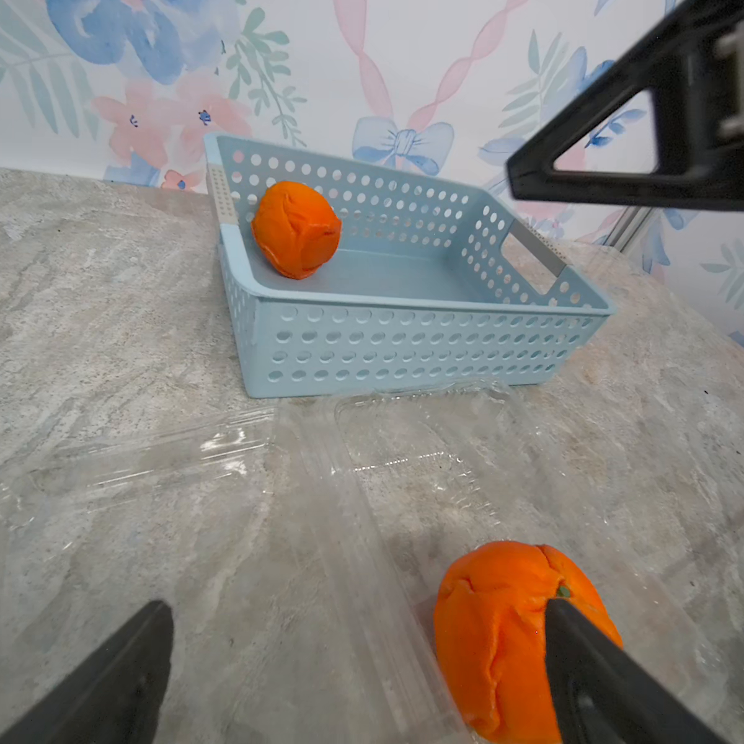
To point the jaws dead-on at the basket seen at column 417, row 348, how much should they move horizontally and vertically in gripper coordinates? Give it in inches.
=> 1.5 inches right / 0.9 inches down
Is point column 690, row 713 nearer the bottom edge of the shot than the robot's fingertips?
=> yes
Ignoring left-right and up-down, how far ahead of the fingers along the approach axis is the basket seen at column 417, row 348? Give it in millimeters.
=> 197 millimeters
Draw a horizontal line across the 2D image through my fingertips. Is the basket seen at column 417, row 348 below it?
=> no
